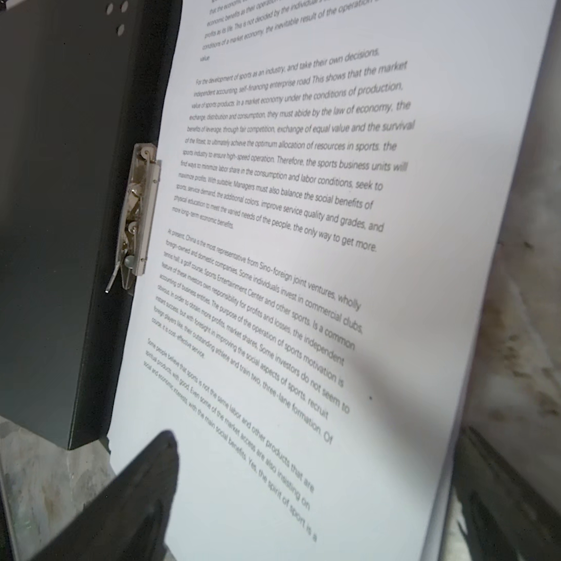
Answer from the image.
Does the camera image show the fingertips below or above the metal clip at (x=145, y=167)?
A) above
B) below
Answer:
B) below
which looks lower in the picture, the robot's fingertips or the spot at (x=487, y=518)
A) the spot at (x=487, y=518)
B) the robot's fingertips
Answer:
A) the spot at (x=487, y=518)
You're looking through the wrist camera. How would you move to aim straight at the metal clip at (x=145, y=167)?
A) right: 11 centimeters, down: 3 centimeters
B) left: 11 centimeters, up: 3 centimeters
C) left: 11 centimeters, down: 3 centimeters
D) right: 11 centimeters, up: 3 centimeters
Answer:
B) left: 11 centimeters, up: 3 centimeters
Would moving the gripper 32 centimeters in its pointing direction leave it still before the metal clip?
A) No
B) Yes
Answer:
A) No
